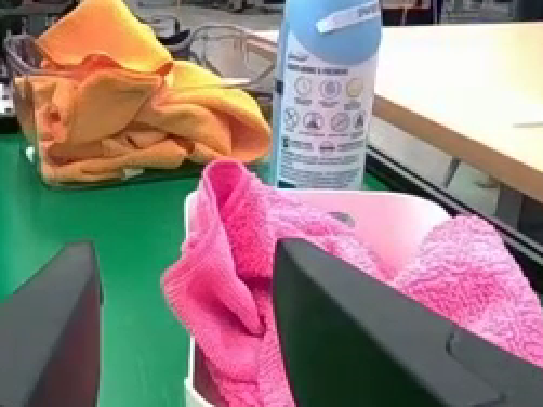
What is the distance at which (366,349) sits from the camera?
0.078 meters

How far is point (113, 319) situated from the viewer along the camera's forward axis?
0.419 meters

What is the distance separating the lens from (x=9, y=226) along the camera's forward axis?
1.689 ft

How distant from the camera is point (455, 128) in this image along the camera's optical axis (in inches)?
29.32

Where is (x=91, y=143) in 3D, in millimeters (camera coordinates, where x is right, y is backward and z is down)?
(-153, -580, -51)

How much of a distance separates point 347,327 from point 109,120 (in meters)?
0.519

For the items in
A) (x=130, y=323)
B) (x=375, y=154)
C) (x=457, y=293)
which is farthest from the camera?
(x=375, y=154)

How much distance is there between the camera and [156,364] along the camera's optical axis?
0.384 metres

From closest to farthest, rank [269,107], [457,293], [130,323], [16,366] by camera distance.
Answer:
[16,366] → [457,293] → [130,323] → [269,107]

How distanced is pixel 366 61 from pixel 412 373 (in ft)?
1.211

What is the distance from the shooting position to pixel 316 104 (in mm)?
426

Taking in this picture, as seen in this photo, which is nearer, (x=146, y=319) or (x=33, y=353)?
(x=33, y=353)

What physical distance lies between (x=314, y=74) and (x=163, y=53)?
21.0 cm

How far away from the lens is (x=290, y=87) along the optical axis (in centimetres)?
43.0

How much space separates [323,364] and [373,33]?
0.355 m

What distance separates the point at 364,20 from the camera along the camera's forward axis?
41.2 cm

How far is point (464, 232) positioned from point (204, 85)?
0.370 meters

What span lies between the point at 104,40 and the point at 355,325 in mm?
546

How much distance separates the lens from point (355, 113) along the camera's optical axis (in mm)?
434

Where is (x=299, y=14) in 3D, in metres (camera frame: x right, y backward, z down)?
(0.015, -0.416, -0.111)

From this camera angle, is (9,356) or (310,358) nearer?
(9,356)

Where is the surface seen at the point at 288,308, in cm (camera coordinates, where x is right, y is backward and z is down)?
(0.2, -9.9, 1.4)
